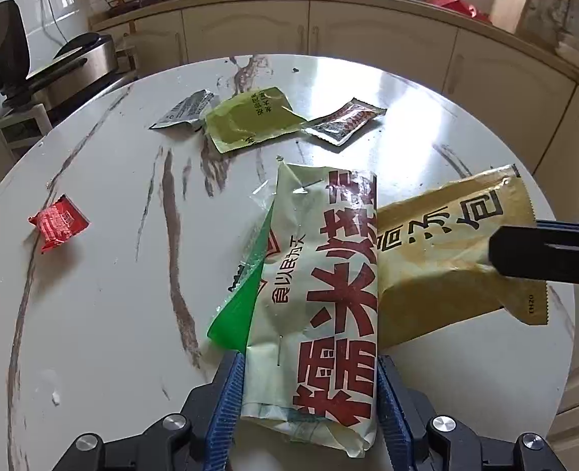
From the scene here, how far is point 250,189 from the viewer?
0.25m

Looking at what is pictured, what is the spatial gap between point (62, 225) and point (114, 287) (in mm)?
71

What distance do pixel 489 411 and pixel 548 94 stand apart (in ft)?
3.52

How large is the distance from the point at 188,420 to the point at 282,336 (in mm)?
52

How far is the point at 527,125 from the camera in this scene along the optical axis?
0.82 m

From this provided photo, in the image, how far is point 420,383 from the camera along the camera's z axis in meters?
0.14

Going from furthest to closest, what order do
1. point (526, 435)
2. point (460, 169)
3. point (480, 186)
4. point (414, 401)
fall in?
point (460, 169) > point (480, 186) > point (414, 401) > point (526, 435)

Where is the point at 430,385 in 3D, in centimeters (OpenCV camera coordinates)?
(7.4, 7.6, 14.4)

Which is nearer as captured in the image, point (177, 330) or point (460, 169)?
point (177, 330)

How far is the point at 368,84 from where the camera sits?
0.40m

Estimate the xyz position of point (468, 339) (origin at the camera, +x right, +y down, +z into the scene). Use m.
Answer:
(0.104, 0.057, 0.160)

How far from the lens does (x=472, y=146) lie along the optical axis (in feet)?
0.99

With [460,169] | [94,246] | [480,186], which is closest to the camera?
[480,186]

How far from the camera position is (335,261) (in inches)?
4.81

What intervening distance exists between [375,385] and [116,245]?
0.21m

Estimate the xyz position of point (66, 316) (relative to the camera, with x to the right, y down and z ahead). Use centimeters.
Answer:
(-15.7, 4.9, 18.2)

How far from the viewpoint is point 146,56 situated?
3.239 feet

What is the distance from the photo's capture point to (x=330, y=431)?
3.73 inches

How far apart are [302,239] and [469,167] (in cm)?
22.4

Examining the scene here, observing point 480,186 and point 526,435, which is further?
point 480,186

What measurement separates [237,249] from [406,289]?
0.12 metres

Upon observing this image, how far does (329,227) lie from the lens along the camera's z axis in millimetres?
135

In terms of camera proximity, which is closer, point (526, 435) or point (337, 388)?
point (526, 435)
